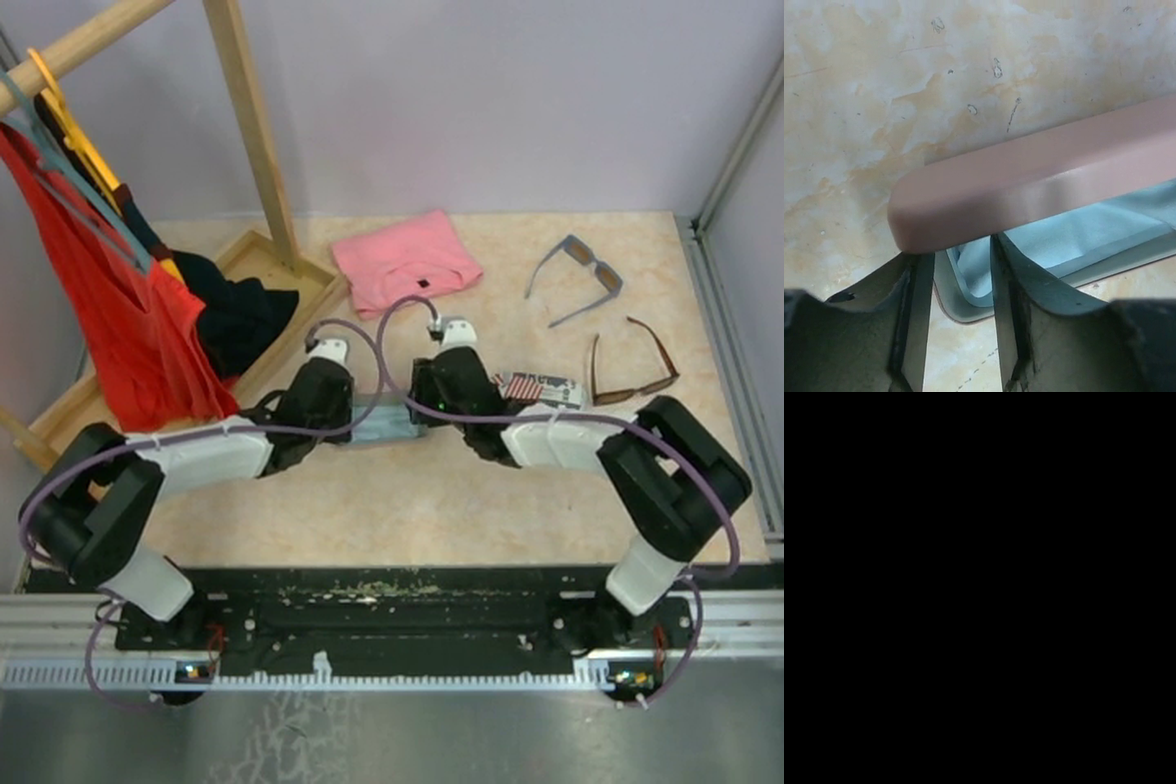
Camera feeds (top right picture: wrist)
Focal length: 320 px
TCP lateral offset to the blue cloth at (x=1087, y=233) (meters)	right by 0.067
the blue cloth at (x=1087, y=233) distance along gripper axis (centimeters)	1.5
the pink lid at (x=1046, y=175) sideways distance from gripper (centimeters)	right by 2.3
